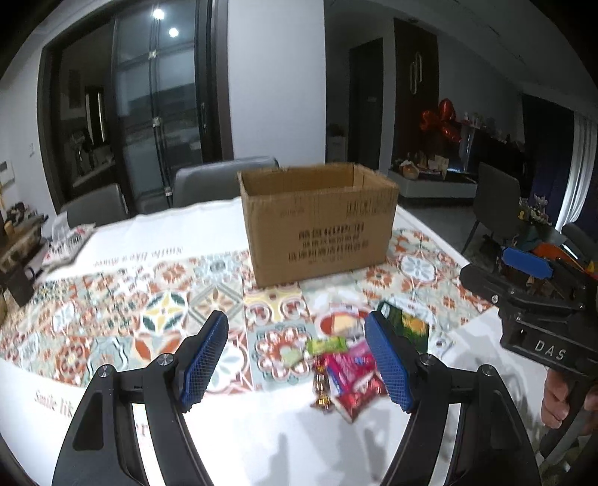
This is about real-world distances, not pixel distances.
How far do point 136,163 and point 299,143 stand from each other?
3.727 ft

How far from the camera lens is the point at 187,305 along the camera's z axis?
0.332 metres

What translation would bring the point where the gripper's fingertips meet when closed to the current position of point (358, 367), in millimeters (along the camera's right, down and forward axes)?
(69, 89, 93)

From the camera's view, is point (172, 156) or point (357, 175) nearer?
point (357, 175)

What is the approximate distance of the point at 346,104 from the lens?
2.997m

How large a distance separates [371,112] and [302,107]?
1.870 metres

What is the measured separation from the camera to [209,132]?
1.244m

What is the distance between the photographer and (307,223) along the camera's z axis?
0.311 m

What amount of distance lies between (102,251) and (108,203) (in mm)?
329

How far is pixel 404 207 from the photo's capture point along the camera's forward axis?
234.7 cm

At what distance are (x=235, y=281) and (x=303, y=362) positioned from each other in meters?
0.186

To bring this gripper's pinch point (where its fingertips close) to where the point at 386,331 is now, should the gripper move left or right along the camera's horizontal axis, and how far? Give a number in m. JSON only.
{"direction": "right", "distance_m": 0.043}

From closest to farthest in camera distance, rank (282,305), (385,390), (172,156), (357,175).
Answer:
(385,390), (282,305), (357,175), (172,156)

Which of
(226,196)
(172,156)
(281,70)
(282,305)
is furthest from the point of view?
(172,156)

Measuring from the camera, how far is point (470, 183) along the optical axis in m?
2.248

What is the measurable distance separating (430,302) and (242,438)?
0.331 m

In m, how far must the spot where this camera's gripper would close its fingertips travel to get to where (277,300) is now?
0.218

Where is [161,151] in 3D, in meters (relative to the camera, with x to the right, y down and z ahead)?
(-0.902, -0.685, 1.238)

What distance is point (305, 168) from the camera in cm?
41.1

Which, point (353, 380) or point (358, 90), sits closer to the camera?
point (353, 380)

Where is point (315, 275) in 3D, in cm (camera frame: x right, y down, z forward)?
(3.1, 3.5, 37.3)

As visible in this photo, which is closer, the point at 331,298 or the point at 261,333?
the point at 261,333

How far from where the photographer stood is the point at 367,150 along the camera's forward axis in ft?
9.335

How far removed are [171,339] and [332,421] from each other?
0.776 ft

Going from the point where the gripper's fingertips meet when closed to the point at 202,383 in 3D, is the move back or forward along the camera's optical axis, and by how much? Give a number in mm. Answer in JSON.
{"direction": "back", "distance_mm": 51}

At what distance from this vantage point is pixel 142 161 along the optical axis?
122.7 cm

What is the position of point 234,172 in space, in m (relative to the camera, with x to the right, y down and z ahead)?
(-0.203, -0.270, 0.708)
